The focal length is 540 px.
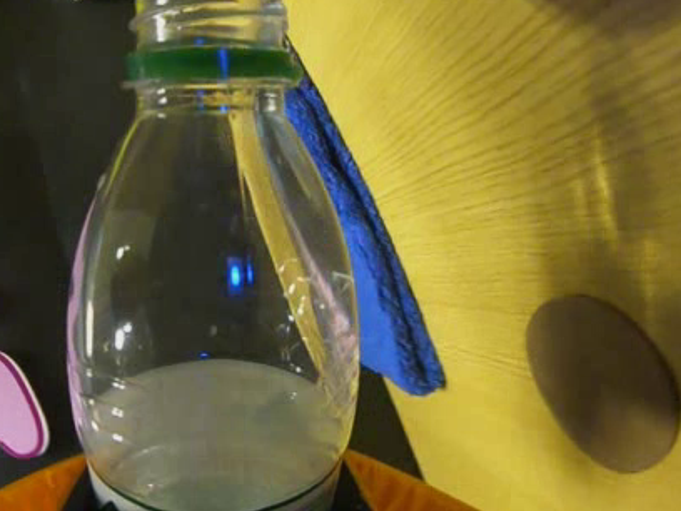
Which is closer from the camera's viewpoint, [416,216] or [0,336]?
[416,216]

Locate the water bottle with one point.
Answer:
(212, 321)

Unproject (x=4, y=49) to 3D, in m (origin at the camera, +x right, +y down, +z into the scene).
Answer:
(-0.363, -0.260, 0.464)

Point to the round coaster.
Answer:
[603,383]

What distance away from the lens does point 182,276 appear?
0.09m

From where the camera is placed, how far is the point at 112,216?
8.6cm

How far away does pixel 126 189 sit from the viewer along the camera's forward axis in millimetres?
85

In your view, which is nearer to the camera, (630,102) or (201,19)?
(201,19)

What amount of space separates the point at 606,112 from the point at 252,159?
0.10m

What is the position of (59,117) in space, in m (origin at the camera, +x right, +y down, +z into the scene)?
(-0.288, -0.162, 0.481)

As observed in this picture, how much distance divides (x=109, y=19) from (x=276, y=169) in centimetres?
58.1

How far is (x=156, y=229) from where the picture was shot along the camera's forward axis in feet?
0.28

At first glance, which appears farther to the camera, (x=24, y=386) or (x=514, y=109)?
(x=24, y=386)

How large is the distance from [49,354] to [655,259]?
1.573 feet

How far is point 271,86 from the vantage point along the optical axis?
90mm

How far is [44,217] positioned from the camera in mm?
458

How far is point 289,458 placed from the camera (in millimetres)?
98

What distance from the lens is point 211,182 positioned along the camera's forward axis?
0.282 ft
